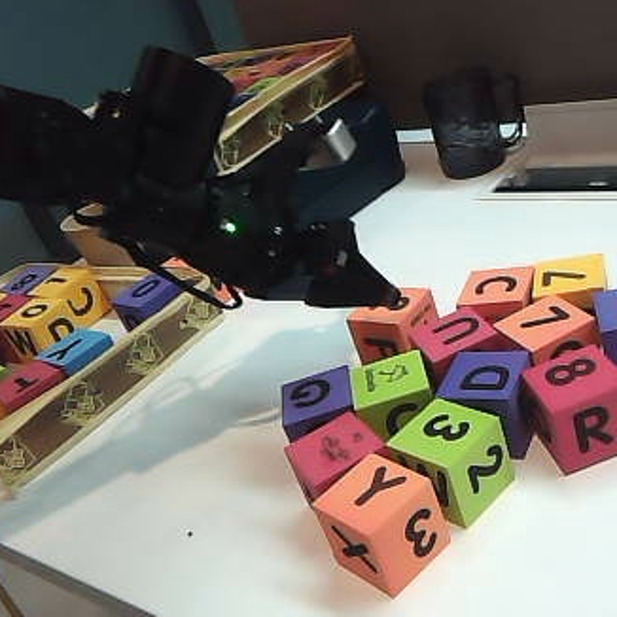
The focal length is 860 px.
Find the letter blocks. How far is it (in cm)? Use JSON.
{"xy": [447, 409], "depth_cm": 52.8}
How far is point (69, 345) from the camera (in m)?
0.768
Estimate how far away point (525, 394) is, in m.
0.538
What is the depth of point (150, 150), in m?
0.524
